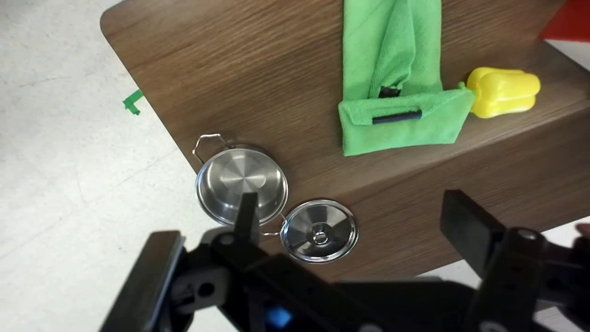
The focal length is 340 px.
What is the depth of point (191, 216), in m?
1.209
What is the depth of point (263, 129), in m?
0.362
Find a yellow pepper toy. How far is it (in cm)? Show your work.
Location: (502, 92)
Endpoints: (474, 92), (538, 92)
Apparent size = 538 − 474 = 64 px
True size ≈ 5.6 cm
Distance from the camera = focal length × true size / apparent size = 340 × 5.6 / 64 = 29.7 cm
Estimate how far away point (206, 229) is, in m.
1.239
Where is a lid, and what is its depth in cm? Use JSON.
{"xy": [320, 231], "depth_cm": 42.4}
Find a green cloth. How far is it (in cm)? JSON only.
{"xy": [393, 66], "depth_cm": 30.5}
